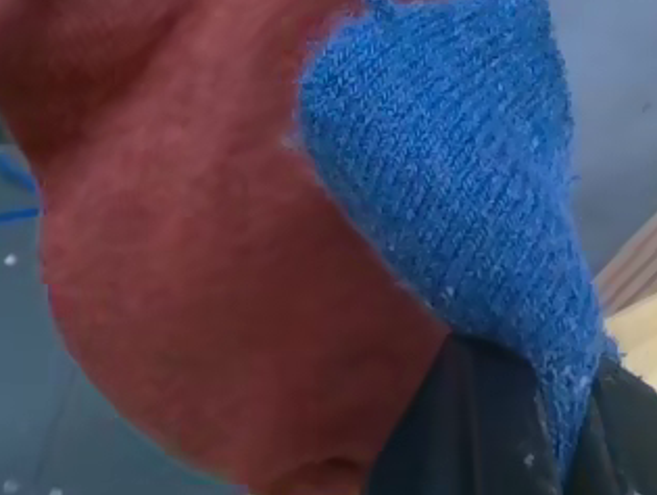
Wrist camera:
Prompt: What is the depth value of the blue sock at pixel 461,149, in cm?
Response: That's 7.3 centimeters.

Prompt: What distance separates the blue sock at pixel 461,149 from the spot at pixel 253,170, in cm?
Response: My estimate is 5.0 centimeters.

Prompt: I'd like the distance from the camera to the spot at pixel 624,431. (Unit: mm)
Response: Approximately 66 millimeters.

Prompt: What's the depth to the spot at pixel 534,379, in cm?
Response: It's 6.9 centimeters away.

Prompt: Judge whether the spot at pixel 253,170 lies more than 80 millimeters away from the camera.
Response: Yep.

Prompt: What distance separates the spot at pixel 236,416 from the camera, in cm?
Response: Roughly 13.0 centimeters from the viewpoint.

